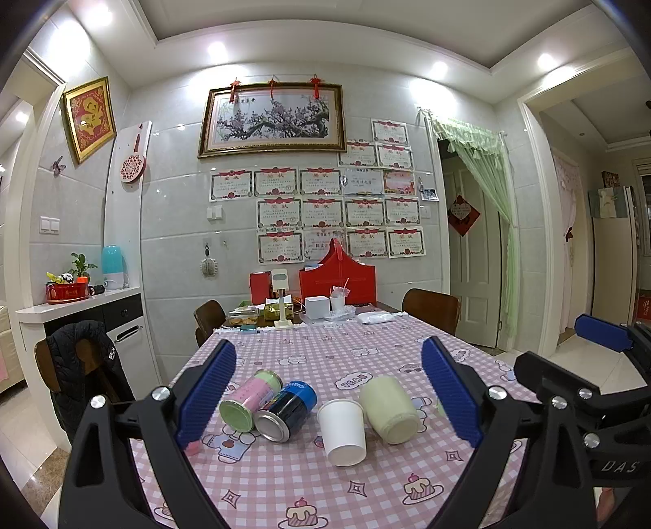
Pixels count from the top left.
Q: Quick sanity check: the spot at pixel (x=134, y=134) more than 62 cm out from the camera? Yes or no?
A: yes
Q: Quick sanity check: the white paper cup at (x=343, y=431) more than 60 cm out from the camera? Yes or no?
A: no
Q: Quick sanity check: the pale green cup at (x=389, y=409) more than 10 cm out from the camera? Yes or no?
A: yes
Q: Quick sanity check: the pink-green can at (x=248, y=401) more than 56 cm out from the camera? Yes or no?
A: no
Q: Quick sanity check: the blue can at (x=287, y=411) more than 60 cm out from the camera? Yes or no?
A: no
